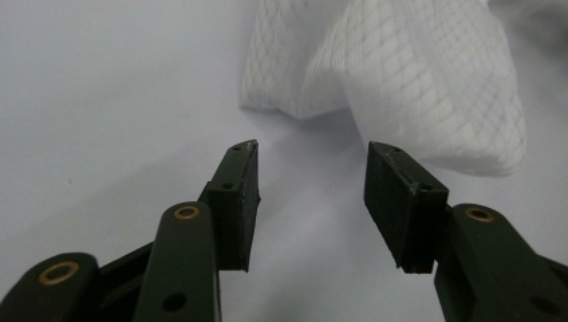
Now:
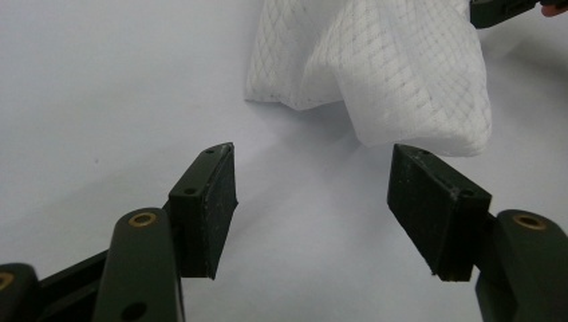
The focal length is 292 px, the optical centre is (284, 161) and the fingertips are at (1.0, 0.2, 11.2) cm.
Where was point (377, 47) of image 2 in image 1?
[390, 50]
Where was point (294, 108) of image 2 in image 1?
[293, 115]
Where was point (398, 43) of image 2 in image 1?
[415, 43]
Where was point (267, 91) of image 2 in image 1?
[264, 98]
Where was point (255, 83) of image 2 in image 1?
[250, 89]
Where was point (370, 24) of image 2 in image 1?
[382, 22]
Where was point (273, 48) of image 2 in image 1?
[271, 49]
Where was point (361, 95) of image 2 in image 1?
[371, 106]
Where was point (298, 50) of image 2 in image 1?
[298, 51]
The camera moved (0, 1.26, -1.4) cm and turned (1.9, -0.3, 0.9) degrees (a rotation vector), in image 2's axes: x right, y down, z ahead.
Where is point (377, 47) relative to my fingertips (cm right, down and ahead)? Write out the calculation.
Match in image 1: (390, 50)
Lens distortion: small
Corrected for the turn = (390, 50) rotated by (-1.9, 0.3, -0.9) degrees = (389, 59)
Shift in x = 389 - 377 = 12 px
Pixels from centre = 389 - 284 = 105 px
Depth = (focal length * move right - pixels from centre * move ahead) / shift = (292 * 0 - 105 * (-1.4)) / 12 = (0 - (-147)) / 12 = 147 / 12 = 12.2 cm
Right of the camera = (x - centre x) * depth / focal length = (377 - 284) * 12.2 / 292 = 3.9 cm
Down from the camera = (y - centre y) * depth / focal length = (47 - 161) * 12.2 / 292 = -4.8 cm
From the fingertips = (right, down, depth) - fingertips = (3.9, -4.8, 12.2) - (1.0, 0.2, 11.2) = (2.9, -5.0, 1.0) cm
Between the fingers? no
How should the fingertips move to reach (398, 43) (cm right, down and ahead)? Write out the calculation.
Match in image 1: (415, 43)
Lens distortion: small
Corrected for the turn = (415, 43) rotated by (-1.9, 0.3, -0.9) degrees = (413, 52)
Shift in x = 413 - 398 = 15 px
Pixels from centre = 413 - 284 = 129 px
Depth = (focal length * move right - pixels from centre * move ahead) / shift = (292 * 0 - 129 * (-1.4)) / 15 = (0 - (-180.6)) / 15 = 180.6 / 15 = 12.0 cm
Right of the camera = (x - centre x) * depth / focal length = (398 - 284) * 12.0 / 292 = 4.7 cm
Down from the camera = (y - centre y) * depth / focal length = (43 - 161) * 12.0 / 292 = -4.8 cm
From the fingertips = (right, down, depth) - fingertips = (4.7, -4.8, 12.0) - (1.0, 0.2, 11.2) = (3.7, -5.0, 0.8) cm
Between the fingers? no
